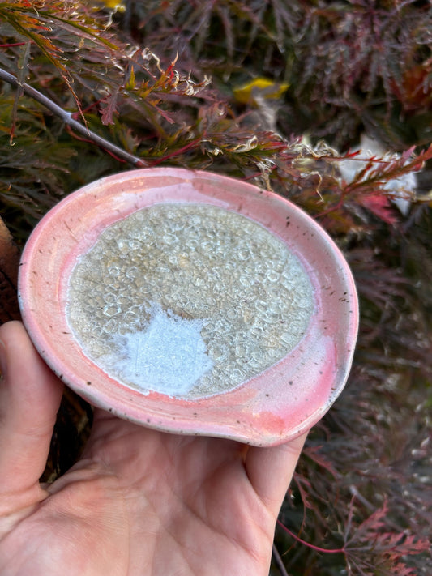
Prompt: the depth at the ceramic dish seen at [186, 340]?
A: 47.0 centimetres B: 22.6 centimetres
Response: B

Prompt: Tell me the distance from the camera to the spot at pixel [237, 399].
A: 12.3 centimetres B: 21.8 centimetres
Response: B

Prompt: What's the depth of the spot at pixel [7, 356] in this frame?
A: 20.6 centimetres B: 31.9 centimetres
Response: A

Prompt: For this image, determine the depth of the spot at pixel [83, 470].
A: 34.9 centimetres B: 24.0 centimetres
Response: B

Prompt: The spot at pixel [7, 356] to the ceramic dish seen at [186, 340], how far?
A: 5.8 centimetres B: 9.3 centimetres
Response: A

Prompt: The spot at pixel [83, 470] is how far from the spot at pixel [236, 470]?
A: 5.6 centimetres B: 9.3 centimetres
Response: A

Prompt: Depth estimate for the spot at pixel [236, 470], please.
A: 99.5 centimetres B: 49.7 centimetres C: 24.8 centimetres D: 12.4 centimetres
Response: C

